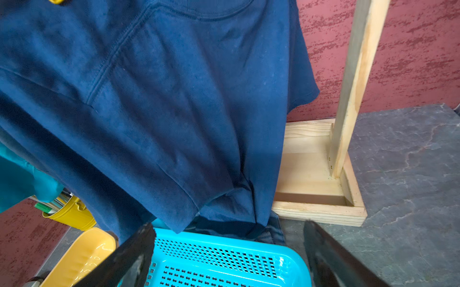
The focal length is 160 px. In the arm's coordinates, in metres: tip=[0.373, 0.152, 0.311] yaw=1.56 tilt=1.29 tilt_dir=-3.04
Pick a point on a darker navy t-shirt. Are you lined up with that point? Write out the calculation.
Darker navy t-shirt: at (149, 94)
Where the gripper would land, going straight down: below the picture
Offset right in the picture ~ -0.073 m
Offset up in the picture ~ 0.120 m
Picture right, in the arm's axes = (cos(yaw), sin(yaw)) = (cos(1.56), sin(1.56)) = (0.011, 1.000)
Picture up, in the arm's axes = (-sin(yaw), cos(yaw)) = (-1.000, 0.011)
Move = offset right * picture right + offset up * picture up = -0.073 * (0.011, 1.000) + 0.120 * (-1.000, 0.011) = (-0.121, -0.072) m
New position = tip + move = (0.373, 0.152) + (-0.121, -0.072) = (0.252, 0.080) m
Length of the move = sqrt((-0.121)**2 + (-0.072)**2) = 0.141 m
Lined up (within 0.02 m)? 0.141 >= 0.02, so no
